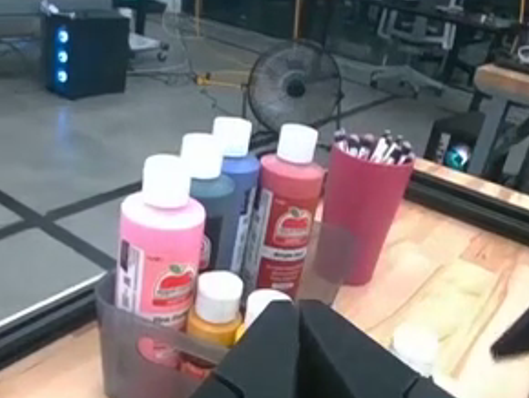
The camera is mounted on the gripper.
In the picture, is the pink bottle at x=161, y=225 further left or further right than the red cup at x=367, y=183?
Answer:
left
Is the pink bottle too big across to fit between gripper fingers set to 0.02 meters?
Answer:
yes
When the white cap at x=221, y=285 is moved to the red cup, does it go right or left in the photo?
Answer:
right
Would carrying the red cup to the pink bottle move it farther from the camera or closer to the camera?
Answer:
closer
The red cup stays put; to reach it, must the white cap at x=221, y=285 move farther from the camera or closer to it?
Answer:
farther
